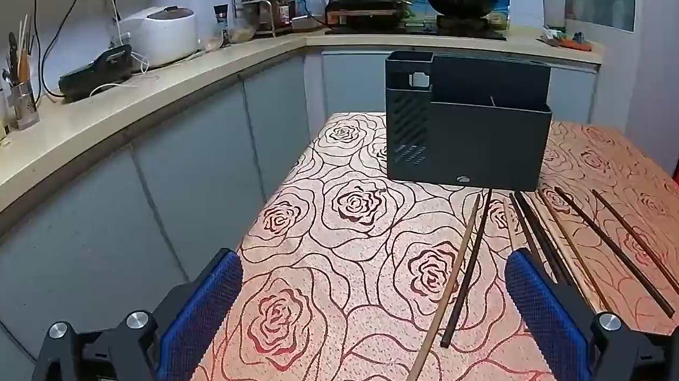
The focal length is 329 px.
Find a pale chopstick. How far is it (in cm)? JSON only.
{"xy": [449, 290], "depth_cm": 26.7}
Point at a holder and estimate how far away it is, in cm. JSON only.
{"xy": [470, 129], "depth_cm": 38.6}
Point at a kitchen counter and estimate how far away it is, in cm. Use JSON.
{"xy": [106, 118], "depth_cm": 43.7}
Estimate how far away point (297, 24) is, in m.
1.464
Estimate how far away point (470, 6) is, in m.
1.200
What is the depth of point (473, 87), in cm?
40.2
